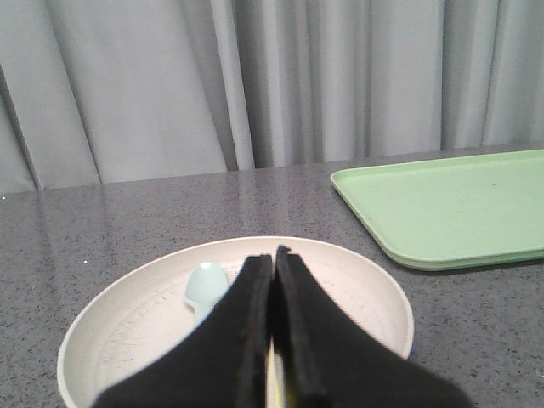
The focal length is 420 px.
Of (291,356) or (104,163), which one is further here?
(104,163)

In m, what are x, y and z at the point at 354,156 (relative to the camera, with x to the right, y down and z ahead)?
(0.133, -0.046, 0.679)

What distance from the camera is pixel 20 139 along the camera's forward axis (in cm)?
62.5

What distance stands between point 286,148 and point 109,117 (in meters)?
0.266

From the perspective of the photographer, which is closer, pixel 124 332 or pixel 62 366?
pixel 62 366

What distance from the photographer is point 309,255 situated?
0.328 metres

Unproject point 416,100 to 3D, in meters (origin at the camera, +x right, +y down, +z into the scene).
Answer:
(0.222, -0.131, 0.648)

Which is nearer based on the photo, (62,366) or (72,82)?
(62,366)

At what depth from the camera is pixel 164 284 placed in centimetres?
31.9

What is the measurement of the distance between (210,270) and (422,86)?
475mm

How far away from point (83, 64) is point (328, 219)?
0.408 m

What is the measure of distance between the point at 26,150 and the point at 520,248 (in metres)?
0.645

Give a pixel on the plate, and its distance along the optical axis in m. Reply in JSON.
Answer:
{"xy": [170, 326], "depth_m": 0.284}

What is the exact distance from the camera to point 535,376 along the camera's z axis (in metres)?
0.219

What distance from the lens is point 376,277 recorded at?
11.09 inches

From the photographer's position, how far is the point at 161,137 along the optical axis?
0.629 meters

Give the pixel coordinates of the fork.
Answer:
(276, 385)

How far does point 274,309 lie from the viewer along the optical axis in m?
0.115

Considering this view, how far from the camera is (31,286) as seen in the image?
0.358m
